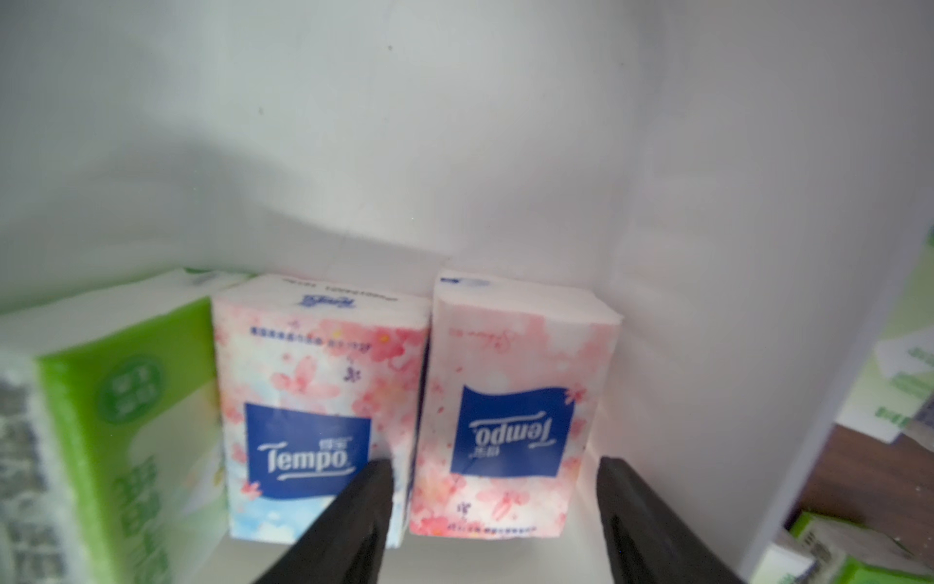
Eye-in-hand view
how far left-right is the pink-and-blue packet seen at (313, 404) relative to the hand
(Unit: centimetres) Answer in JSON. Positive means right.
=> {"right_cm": -4.6}
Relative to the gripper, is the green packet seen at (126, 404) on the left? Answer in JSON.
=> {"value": true}
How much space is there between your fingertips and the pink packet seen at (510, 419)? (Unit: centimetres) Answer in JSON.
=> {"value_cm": 2.1}
